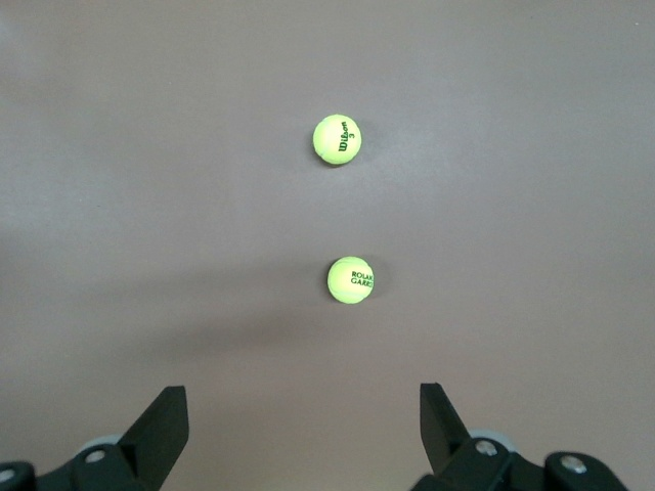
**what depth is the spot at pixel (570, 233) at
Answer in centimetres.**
Approx. 62 cm

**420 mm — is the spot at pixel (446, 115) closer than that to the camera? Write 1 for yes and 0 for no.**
0

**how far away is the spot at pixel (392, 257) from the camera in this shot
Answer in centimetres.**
Approx. 62 cm

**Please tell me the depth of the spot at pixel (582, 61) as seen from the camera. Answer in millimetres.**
Approx. 587 mm

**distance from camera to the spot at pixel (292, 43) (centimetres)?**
Approx. 58 cm

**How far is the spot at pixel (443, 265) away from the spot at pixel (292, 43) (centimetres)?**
Approx. 40 cm

